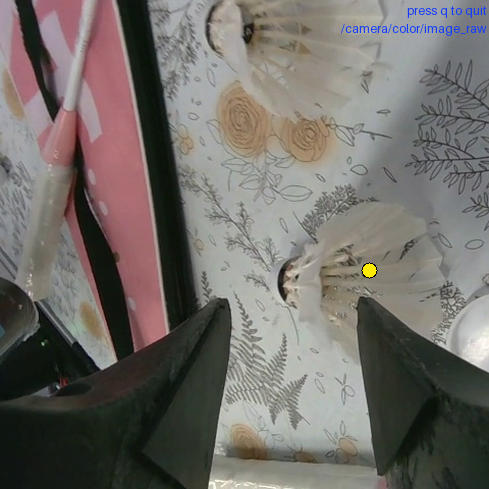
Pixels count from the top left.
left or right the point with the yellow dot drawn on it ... Right
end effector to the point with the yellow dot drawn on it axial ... 4.1 cm
